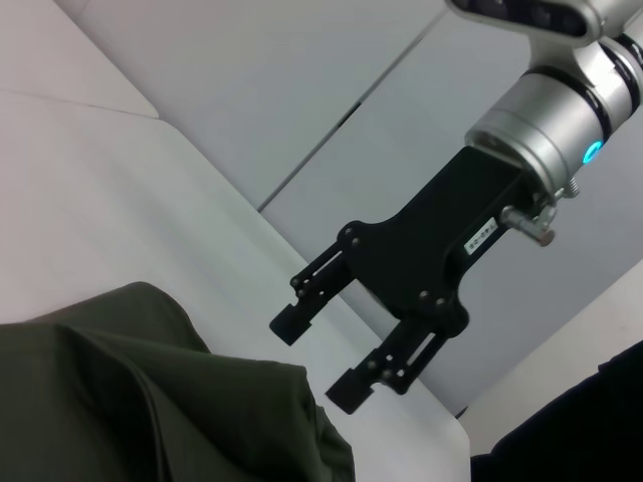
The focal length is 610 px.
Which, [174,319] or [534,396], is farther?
[534,396]

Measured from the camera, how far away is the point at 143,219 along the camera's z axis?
551 millimetres

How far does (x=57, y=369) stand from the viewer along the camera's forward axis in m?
0.321

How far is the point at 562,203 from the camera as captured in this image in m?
0.737

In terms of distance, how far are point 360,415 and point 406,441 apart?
0.230 feet

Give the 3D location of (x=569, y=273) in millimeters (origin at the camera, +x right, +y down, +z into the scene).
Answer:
(309, 35, 748)

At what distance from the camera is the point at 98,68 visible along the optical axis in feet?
2.571

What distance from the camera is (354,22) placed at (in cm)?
76.4

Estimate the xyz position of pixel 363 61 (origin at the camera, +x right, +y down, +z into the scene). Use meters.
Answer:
(0.061, -0.230, 0.768)

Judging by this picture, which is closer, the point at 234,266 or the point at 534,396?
the point at 234,266

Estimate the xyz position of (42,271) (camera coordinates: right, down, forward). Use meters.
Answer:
(-0.171, 0.017, 0.388)

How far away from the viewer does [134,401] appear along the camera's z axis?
0.321 m

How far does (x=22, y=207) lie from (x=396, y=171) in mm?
471

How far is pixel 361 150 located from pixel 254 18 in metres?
0.220

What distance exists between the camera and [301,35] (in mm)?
783

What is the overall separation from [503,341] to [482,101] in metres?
0.301

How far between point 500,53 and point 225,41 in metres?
0.349

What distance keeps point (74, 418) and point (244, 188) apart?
0.545 meters

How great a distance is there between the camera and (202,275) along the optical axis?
0.553 metres

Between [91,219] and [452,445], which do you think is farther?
[452,445]

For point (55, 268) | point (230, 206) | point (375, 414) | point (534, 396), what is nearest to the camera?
point (55, 268)

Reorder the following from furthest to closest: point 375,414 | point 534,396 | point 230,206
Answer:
point 534,396 → point 230,206 → point 375,414

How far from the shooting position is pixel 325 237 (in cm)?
81.4
